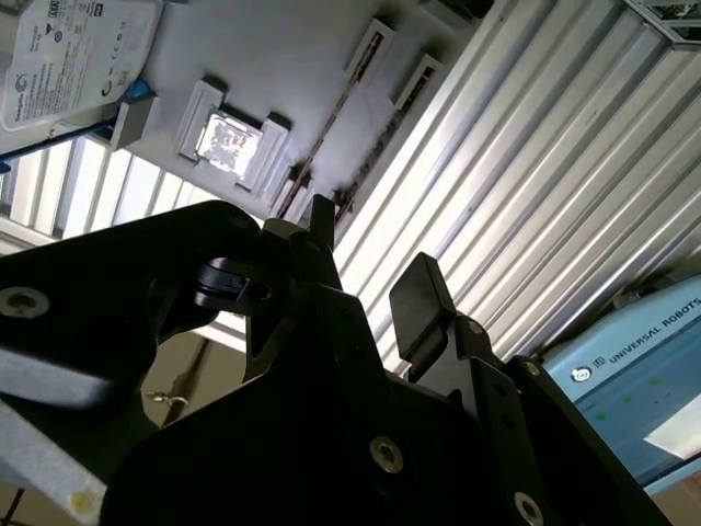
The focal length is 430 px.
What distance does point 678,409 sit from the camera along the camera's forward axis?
0.385 metres

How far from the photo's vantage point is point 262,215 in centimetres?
32.6

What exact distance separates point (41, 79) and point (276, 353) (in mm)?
178

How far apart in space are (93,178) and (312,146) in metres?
0.167

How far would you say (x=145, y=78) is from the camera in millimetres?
280

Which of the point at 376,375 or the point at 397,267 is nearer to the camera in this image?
the point at 376,375

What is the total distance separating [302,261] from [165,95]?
0.782ft

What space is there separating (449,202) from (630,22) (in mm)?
156

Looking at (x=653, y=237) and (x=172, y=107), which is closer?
(x=172, y=107)

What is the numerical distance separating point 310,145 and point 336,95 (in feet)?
0.123

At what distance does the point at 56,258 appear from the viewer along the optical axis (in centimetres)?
7.4

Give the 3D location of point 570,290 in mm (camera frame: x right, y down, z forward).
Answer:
(187, 24, 365)

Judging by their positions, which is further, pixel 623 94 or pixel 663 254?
pixel 663 254

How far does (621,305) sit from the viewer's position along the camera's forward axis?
347 mm

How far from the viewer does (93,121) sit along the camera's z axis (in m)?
0.247

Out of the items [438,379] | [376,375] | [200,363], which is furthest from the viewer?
[200,363]

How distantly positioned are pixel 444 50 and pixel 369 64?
0.049 m

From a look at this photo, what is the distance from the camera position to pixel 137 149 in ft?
0.996

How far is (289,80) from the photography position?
11.02 inches

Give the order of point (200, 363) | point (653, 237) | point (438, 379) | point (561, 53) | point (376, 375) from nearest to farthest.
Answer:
1. point (376, 375)
2. point (438, 379)
3. point (561, 53)
4. point (653, 237)
5. point (200, 363)

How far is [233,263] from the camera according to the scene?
9.8 cm

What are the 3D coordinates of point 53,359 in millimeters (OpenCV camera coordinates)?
(-40, 13, 59)

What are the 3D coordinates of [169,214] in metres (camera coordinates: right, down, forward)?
(-0.041, -0.011, 0.099)
